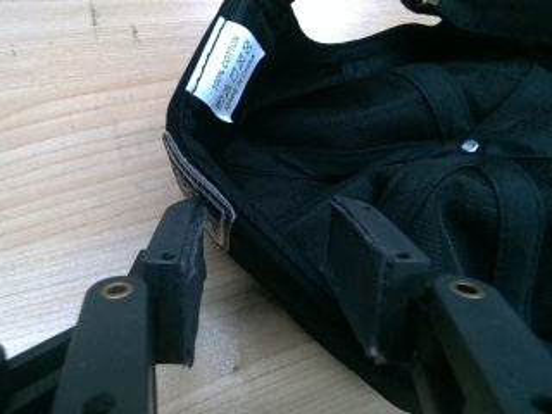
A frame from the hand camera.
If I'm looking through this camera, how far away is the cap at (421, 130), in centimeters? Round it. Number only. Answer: 15
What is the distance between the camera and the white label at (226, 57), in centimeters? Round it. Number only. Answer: 11
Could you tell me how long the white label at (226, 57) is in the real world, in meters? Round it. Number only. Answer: 0.03
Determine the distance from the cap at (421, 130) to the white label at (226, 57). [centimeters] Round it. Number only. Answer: 9
